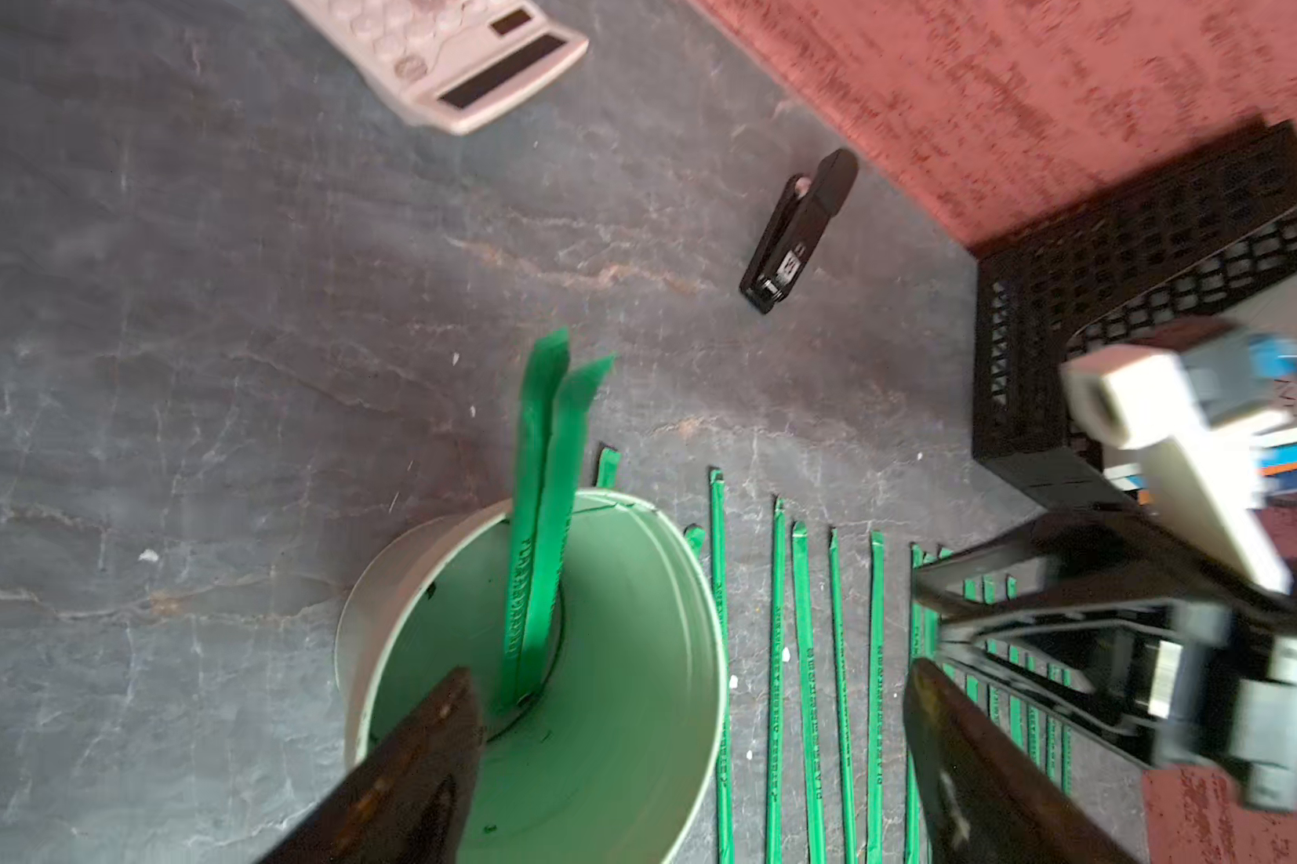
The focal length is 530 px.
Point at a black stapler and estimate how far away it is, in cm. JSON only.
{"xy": [815, 195], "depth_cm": 42.9}
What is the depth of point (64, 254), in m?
0.217
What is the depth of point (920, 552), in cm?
48.8
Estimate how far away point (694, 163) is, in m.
0.430
